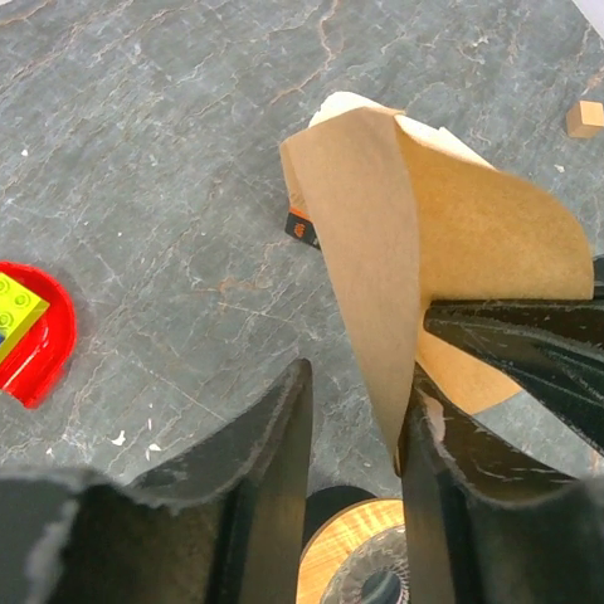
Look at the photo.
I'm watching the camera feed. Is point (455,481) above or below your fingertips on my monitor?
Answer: below
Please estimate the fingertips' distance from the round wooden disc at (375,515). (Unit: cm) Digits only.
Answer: 15.6
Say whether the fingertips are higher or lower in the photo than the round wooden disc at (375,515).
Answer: higher
